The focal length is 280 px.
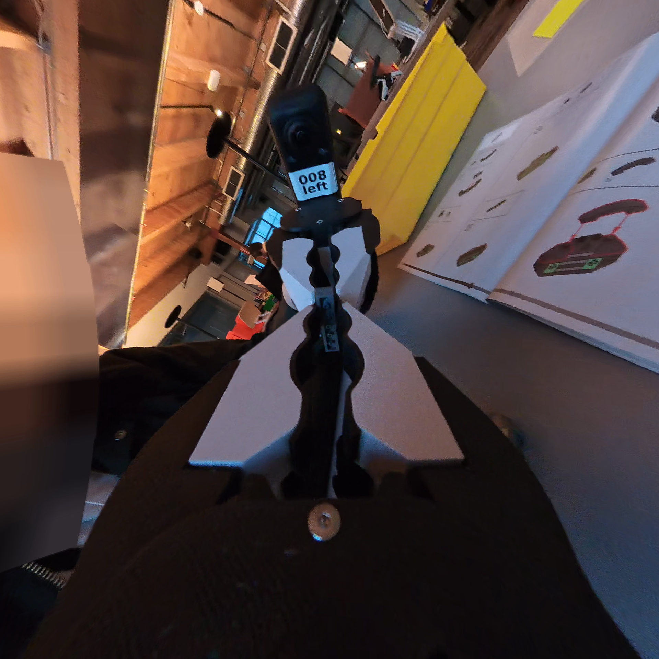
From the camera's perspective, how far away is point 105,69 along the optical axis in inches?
89.28

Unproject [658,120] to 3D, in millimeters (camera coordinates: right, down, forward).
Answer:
(147, -93, 124)

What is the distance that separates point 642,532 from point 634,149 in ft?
0.517

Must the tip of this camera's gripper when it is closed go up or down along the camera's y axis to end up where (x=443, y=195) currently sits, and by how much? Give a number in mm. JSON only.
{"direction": "up", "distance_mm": 158}

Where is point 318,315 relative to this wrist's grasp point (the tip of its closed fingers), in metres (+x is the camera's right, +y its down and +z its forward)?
(-0.004, 0.006, -0.020)

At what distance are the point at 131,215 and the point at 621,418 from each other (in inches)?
158.04

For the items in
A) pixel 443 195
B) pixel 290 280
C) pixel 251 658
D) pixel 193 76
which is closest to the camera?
pixel 251 658

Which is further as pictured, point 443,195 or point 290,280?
point 443,195

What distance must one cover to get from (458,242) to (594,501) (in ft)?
0.710

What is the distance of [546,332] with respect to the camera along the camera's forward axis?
0.458 feet

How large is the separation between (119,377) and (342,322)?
36.9cm

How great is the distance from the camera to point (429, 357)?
0.212m

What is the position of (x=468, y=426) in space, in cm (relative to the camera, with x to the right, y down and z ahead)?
(3.6, 2.5, 7.2)

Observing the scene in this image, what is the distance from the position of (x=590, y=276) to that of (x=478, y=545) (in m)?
0.130

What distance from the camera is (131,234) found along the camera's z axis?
128.08 inches

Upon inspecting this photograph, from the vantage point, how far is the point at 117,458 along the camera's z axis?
0.306 metres

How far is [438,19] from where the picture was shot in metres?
1.131

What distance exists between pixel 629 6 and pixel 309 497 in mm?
458

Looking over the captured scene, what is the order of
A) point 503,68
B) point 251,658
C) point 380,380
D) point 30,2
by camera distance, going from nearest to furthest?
1. point 251,658
2. point 380,380
3. point 503,68
4. point 30,2

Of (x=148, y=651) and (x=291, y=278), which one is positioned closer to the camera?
(x=148, y=651)

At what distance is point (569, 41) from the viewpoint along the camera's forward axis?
0.262m

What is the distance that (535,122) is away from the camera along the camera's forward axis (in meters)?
0.242

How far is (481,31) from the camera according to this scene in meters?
3.717

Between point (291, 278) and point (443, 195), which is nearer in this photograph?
point (291, 278)

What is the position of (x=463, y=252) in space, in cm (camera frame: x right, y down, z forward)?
(11.6, -6.7, 24.0)

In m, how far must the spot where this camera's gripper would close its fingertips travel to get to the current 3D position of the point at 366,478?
0.135

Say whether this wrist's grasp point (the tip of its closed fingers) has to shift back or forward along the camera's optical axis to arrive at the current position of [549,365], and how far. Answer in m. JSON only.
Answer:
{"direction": "back", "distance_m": 0.023}
